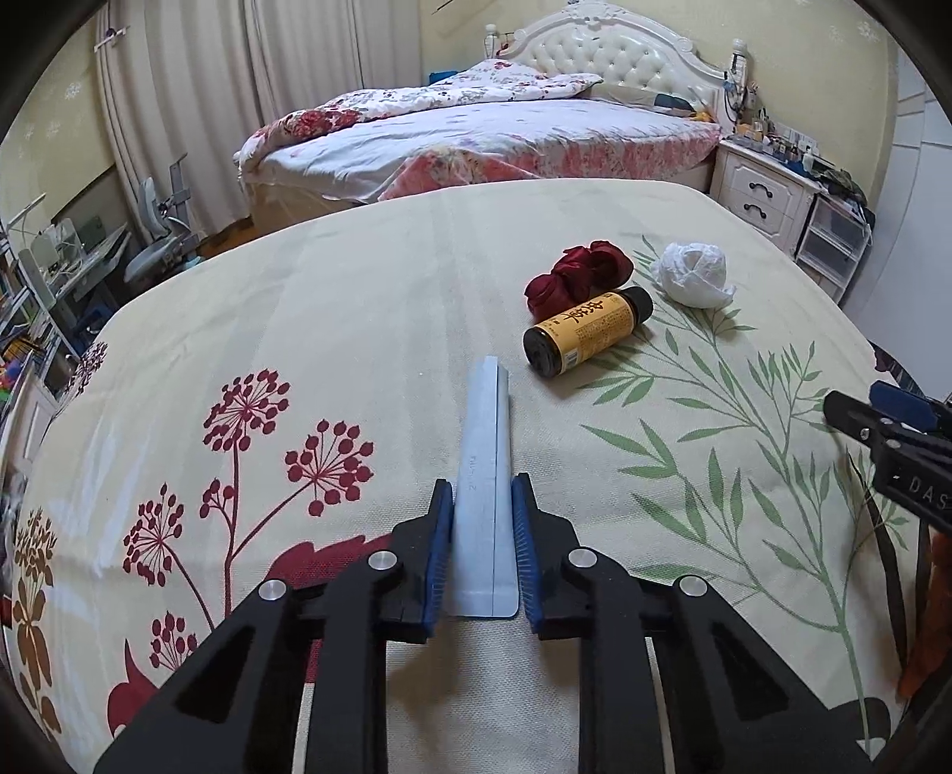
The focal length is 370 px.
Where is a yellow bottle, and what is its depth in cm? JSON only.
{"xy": [586, 331], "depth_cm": 14.9}
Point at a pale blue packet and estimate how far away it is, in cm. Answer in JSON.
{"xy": [485, 476], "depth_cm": 12.1}
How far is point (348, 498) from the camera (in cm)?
12.8
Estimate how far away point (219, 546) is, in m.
0.113
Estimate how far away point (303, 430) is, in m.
0.149
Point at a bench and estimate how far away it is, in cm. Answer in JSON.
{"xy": [369, 310], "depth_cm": 20.0}
